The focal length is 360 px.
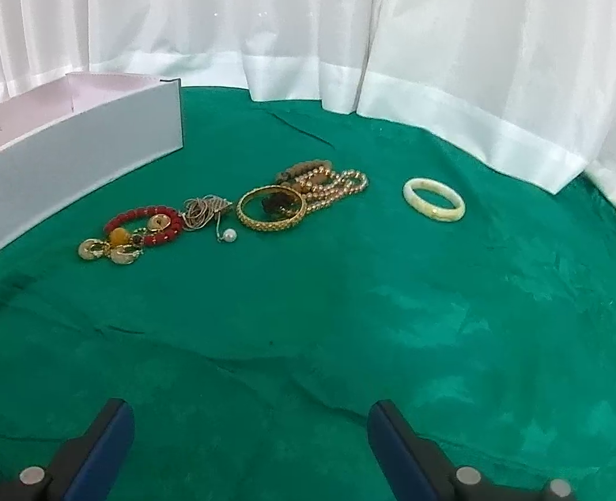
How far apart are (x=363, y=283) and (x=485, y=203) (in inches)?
9.81

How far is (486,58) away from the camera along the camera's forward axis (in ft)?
1.58

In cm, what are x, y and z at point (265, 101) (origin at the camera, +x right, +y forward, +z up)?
(-6.8, 61.6, 27.7)

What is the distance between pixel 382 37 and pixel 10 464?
2.288 feet

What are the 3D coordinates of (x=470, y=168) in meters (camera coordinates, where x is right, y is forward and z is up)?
(0.256, 0.507, 0.133)

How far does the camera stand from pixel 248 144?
1.496 feet

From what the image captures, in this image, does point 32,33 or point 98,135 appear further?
point 32,33

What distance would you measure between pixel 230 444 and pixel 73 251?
217mm

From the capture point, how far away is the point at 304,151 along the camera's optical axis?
1.491 ft

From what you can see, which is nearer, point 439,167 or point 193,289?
point 193,289

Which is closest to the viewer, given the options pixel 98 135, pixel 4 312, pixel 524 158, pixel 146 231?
pixel 4 312

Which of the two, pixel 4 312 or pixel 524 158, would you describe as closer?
pixel 4 312

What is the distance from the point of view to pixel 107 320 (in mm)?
212

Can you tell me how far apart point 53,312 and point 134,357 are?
8.1 cm

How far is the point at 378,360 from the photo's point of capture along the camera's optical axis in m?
0.22

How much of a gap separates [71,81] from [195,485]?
65.0 cm

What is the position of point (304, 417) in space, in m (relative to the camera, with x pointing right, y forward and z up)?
(0.000, 0.183, -0.093)

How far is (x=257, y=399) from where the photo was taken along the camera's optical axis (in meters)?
0.19

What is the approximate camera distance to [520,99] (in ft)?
1.57

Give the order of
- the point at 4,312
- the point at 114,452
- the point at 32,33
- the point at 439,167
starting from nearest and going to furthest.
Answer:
the point at 114,452 < the point at 4,312 < the point at 439,167 < the point at 32,33

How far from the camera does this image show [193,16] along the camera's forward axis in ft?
1.92

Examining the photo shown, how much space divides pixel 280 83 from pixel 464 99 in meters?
0.33

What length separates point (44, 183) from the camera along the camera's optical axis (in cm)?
28.9
